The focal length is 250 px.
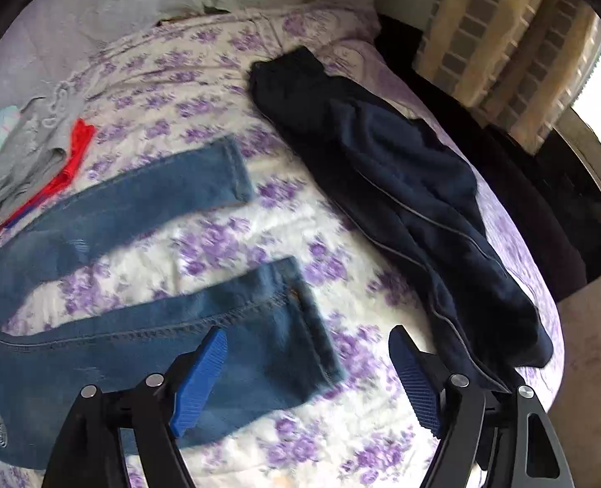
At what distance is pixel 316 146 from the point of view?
30.9 cm

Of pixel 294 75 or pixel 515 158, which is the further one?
pixel 515 158

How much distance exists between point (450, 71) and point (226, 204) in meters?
0.433

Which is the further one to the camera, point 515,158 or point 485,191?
point 515,158

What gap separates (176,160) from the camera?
280 mm

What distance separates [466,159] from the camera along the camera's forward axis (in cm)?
36.7

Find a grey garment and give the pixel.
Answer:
[31,155]

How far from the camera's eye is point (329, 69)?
0.446 m

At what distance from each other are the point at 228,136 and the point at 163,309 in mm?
238

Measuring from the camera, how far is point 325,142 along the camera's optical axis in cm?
30.6

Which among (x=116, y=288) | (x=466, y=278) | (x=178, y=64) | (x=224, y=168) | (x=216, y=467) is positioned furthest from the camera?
(x=178, y=64)

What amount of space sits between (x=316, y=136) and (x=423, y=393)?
31.1cm

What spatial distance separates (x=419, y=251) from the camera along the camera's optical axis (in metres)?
0.235

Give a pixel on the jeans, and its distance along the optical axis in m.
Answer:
(150, 340), 0.173 m

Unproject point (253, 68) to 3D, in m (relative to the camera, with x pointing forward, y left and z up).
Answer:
(0.424, 0.098, 0.361)

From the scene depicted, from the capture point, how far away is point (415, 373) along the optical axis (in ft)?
0.248

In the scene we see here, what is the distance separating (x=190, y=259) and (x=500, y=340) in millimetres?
324

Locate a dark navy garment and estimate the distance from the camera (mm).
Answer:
[397, 196], 257 mm

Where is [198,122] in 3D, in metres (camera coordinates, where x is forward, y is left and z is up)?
(0.337, 0.157, 0.188)

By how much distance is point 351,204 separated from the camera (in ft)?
0.885
